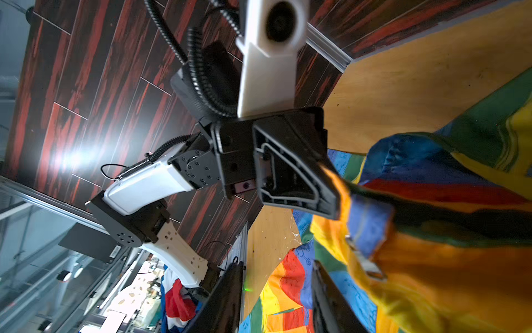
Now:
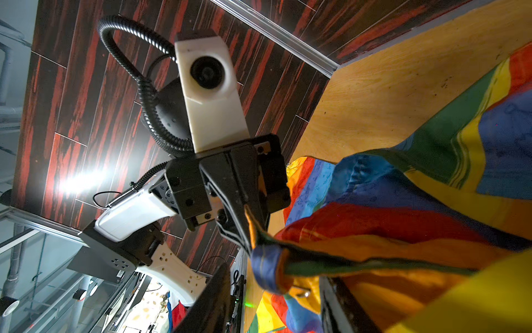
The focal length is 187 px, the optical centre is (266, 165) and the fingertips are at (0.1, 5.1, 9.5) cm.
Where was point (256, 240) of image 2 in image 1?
[347, 191]
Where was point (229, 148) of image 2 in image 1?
[280, 113]
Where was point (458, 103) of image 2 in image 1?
[505, 90]
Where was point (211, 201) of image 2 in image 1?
[260, 166]
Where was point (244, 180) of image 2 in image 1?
[309, 141]
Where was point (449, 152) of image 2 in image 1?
[494, 138]
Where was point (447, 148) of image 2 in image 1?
[492, 134]
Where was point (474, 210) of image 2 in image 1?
[526, 192]
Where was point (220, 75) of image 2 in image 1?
[291, 27]
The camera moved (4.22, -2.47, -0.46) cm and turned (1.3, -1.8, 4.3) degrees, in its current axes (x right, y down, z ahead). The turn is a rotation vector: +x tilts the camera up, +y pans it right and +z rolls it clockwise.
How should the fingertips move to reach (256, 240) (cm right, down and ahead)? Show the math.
Same point in image 1: (347, 191)
Lens distortion: small
With the camera's turn undone = (347, 191) rotated by (-1.3, 1.8, -4.3) degrees = (356, 189)
Parallax in x = 356 − 256 = 100 px
Pixels from centre = 356 − 266 = 90 px
Depth = (focal length × move right − pixels from centre × move ahead) / parallax = (187 × 4.22 − 90 × (-0.46)) / 100 = (789.14 − (-41.4)) / 100 = 830.54 / 100 = 8.3 cm
Right of the camera ≈ -0.4 cm
Down from the camera ≈ 3.1 cm
From the fingertips = (right, down, depth) − fingertips = (-0.4, 3.1, 8.3) − (0.1, 5.1, 9.5) = (-0.5, -2.0, -1.2) cm
Between the fingers? no
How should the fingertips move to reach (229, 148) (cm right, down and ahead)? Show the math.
Same point in image 1: (280, 113)
Lens distortion: small
With the camera's turn undone = (280, 113) rotated by (-1.3, 1.8, -4.3) degrees = (282, 116)
Parallax in x = 282 − 229 = 53 px
Pixels from centre = 282 − 266 = 16 px
Depth = (focal length × move right − pixels from centre × move ahead) / parallax = (187 × 4.22 − 16 × (-0.46)) / 53 = (789.14 − (-7.36)) / 53 = 796.5 / 53 = 15.0 cm
Right of the camera = (x − centre x) × depth / focal length = (229 − 266) × 15.0 / 187 = -3.0 cm
Down from the camera = (y − centre y) × depth / focal length = (148 − 165) × 15.0 / 187 = -1.4 cm
From the fingertips = (right, down, depth) − fingertips = (-3.0, -1.4, 15.0) − (0.1, 5.1, 9.5) = (-3.1, -6.5, 5.5) cm
Between the fingers? no
